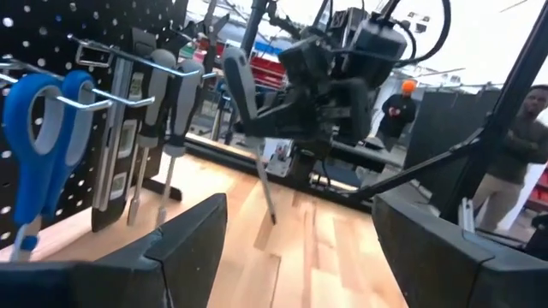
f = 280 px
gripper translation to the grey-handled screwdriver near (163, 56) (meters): 0.128 left, then 0.055 up, then 0.206 forward
